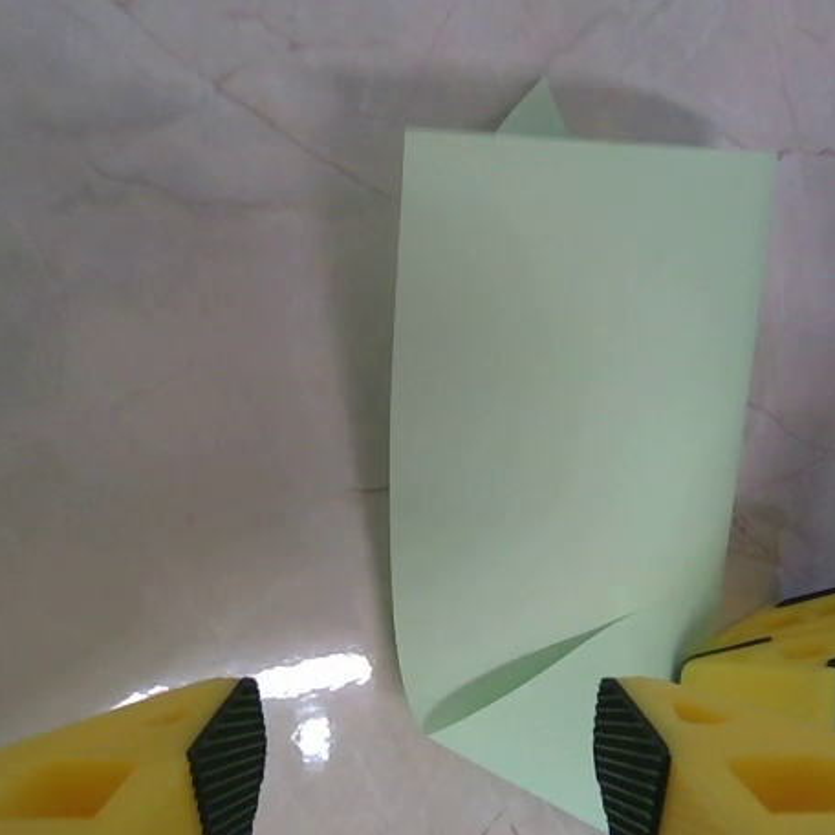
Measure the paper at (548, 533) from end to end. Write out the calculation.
Real size ≈ 13.0 cm
Opposite edges: (522, 785), (591, 141)
Size in pixels = √((591 - 522)² + (785 - 141)²) = 648 px
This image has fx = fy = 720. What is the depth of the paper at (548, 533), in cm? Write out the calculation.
Depth = focal length × real size / size in pixels = 720 × 13.0 / 648 = 14.4 cm
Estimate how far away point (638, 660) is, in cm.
16.5
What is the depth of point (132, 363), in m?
0.100
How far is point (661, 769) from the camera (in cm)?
7.0
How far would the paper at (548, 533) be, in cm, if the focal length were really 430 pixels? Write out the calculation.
Depth = focal length × real size / size in pixels = 430 × 13.0 / 648 = 8.6 cm
